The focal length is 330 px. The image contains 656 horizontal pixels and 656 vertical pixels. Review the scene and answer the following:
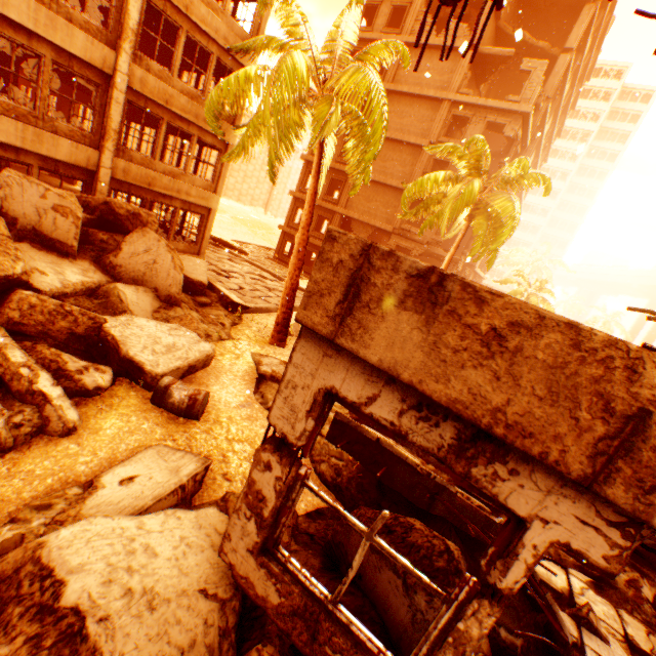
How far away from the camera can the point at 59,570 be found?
2.51 metres

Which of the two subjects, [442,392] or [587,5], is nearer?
[442,392]

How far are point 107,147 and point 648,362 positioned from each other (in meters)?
14.7

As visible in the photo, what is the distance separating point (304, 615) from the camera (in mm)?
2555

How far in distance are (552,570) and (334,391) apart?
4663 mm

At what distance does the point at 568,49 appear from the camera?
76.0 ft

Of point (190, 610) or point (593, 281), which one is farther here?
point (593, 281)

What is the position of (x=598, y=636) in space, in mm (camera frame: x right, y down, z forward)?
(3038, 3465, 3689)

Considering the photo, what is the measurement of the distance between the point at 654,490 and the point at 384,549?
1.57 metres

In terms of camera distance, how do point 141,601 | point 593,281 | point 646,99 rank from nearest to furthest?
1. point 141,601
2. point 646,99
3. point 593,281

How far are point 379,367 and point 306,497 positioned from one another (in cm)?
431

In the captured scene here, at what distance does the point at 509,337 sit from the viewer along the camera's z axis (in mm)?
1648

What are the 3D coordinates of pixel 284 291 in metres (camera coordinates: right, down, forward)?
(-1.40, -1.17, 10.51)

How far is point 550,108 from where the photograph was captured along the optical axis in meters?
27.5

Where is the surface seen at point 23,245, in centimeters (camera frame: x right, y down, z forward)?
(-626, -170, 674)

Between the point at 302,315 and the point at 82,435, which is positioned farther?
the point at 82,435

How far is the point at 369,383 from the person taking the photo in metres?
2.14

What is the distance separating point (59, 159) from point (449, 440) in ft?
45.5

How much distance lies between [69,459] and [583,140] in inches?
3012

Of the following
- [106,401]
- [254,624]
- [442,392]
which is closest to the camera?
[442,392]

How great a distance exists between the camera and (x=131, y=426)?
5184 millimetres

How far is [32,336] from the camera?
5.61m

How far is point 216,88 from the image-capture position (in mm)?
10922
